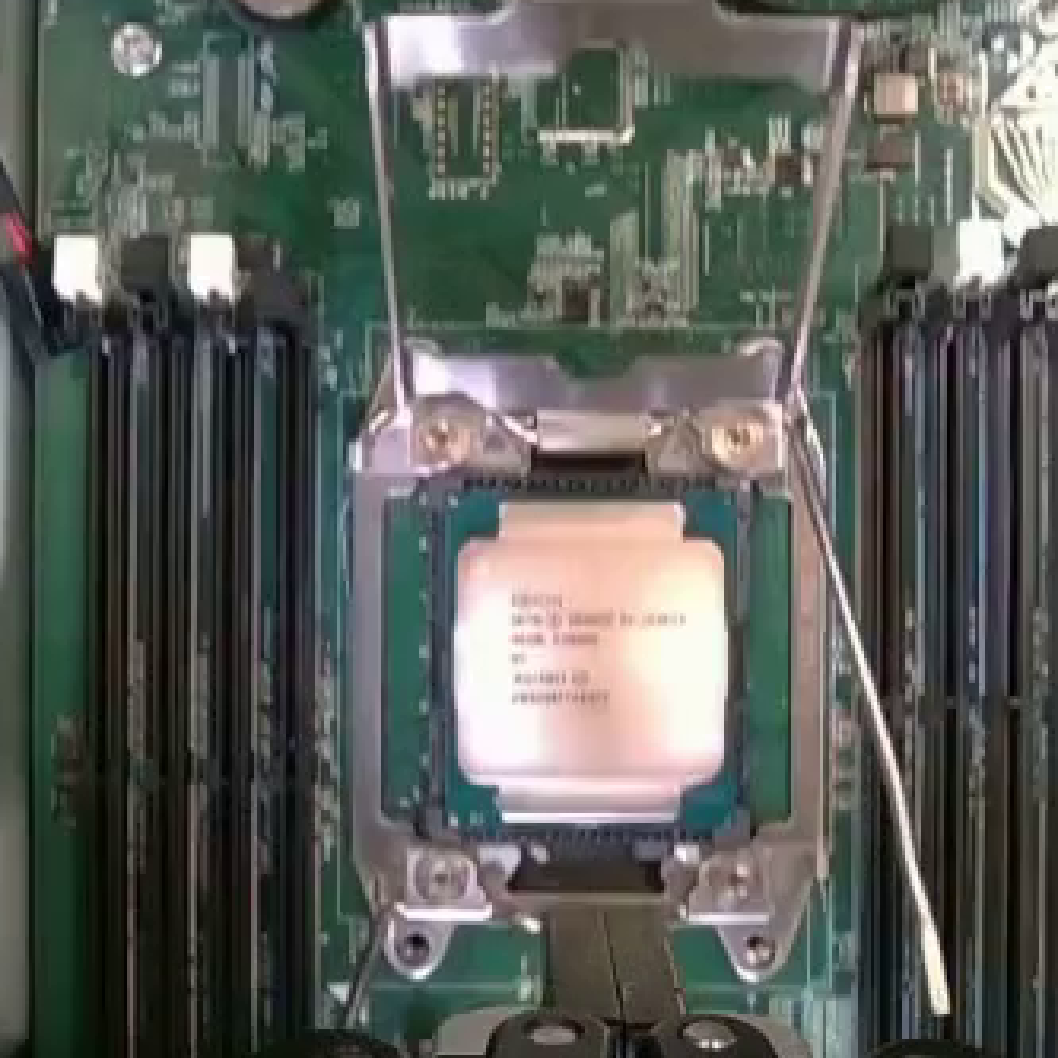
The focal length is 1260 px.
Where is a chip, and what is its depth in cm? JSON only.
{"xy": [589, 611], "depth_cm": 19.5}
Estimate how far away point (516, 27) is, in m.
0.152
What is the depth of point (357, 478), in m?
0.202
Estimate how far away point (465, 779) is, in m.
0.197
